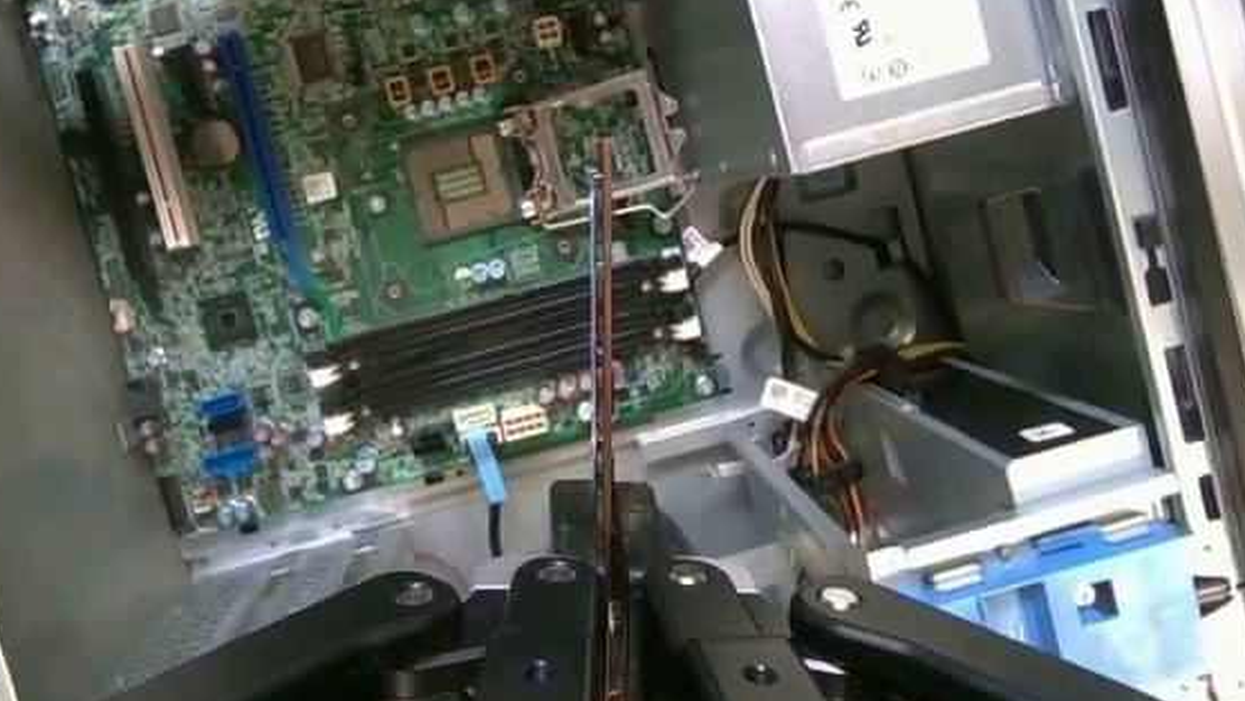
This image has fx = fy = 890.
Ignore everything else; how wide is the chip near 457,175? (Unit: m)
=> 0.039 m
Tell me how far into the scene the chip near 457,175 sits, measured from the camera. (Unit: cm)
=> 37.6 cm
